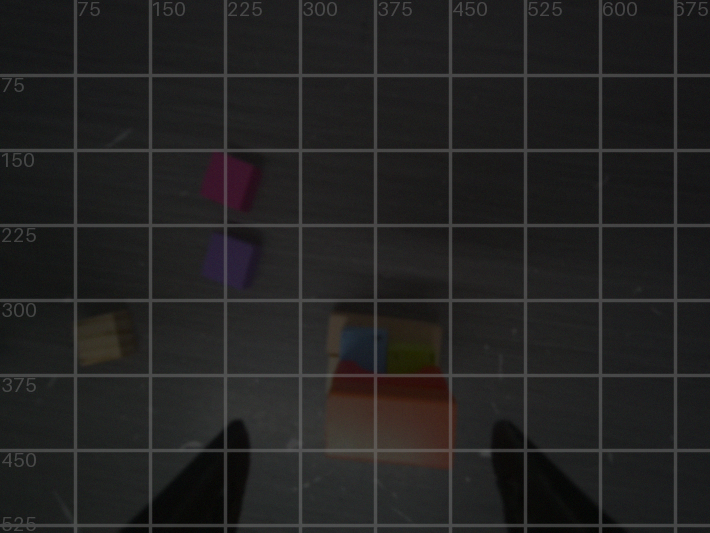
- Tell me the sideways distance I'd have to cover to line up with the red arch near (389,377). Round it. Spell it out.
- One centimetre right
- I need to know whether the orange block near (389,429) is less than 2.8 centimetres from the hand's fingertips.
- No
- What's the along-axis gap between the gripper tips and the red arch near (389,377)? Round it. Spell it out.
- Six centimetres
